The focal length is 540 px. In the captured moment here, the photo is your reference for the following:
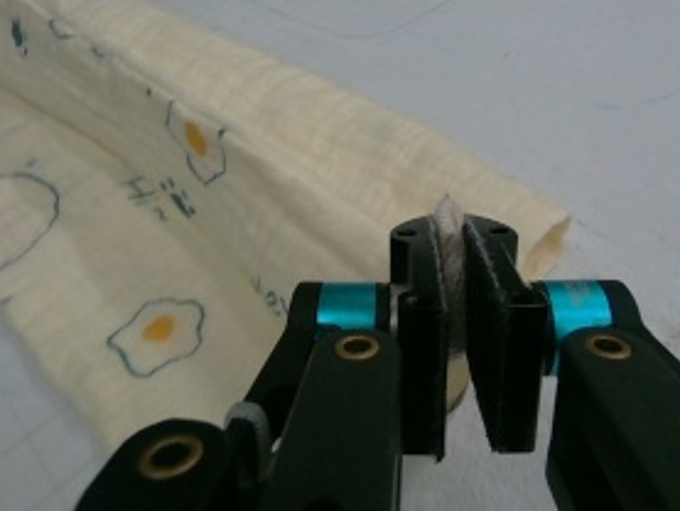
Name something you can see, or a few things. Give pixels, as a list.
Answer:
- cloth (180, 133)

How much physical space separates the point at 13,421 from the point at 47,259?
0.060 meters

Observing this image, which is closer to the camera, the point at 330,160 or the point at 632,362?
the point at 632,362

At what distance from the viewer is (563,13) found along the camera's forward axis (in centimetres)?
26.7

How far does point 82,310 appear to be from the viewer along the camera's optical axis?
179 mm

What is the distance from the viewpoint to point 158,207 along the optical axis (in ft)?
0.677

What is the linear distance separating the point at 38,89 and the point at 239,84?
0.089 meters

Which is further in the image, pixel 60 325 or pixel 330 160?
pixel 330 160

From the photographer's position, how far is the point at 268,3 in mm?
312

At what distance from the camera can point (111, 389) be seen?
15.9 centimetres

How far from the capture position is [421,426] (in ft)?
0.258

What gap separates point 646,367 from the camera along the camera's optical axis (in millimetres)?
61

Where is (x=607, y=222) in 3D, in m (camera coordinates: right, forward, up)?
(0.091, 0.173, 0.011)

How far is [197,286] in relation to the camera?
0.179 meters

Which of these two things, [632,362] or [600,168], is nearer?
[632,362]

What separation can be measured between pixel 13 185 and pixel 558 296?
8.82 inches

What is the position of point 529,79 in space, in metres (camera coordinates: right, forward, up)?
(0.086, 0.232, 0.080)

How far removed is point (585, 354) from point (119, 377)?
13.6 cm
